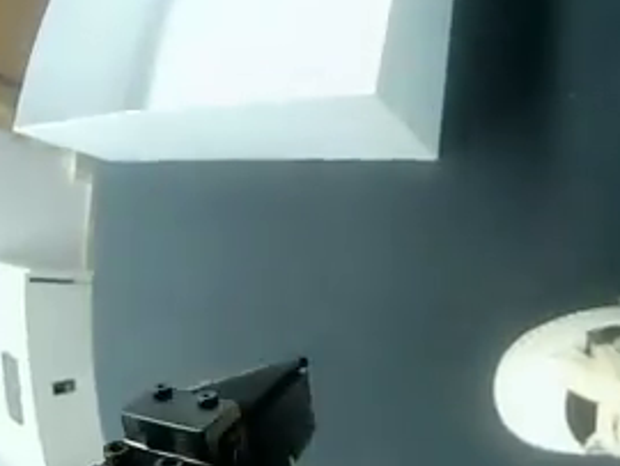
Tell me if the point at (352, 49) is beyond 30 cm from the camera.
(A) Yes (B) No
A
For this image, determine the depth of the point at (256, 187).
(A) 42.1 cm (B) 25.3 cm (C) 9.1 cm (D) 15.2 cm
A
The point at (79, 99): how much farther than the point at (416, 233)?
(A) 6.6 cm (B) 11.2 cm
B
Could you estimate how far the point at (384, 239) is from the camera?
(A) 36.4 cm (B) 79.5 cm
A
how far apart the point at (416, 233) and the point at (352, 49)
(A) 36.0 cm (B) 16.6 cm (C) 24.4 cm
B
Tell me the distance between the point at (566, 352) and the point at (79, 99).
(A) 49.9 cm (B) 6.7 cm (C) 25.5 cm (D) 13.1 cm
A
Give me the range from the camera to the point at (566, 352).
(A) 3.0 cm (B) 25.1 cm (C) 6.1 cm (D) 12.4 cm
B
